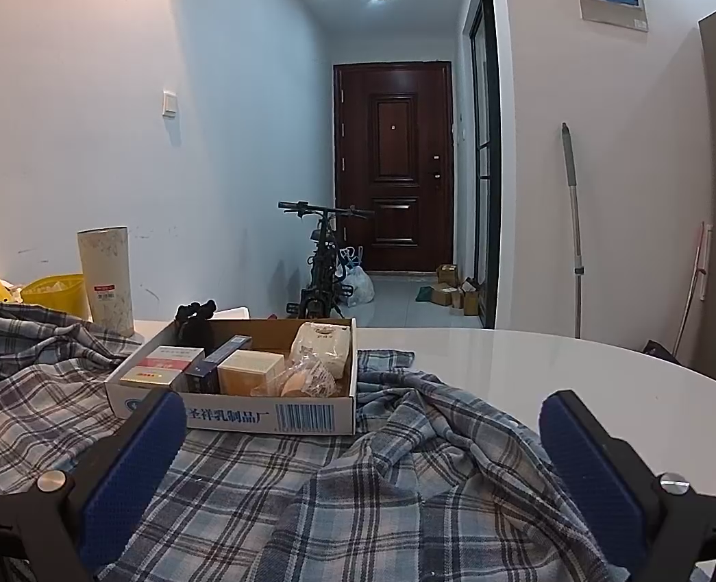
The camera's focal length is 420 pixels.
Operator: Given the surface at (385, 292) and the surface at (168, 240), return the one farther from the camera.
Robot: The surface at (385, 292)
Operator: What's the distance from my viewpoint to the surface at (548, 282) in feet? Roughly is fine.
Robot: 5 ft
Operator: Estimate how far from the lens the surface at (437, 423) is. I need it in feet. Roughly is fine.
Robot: 1 ft
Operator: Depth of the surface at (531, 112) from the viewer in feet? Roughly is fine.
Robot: 4 ft
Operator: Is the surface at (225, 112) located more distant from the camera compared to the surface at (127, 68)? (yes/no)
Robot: Yes
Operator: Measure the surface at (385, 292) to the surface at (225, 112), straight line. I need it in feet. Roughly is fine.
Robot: 7 ft
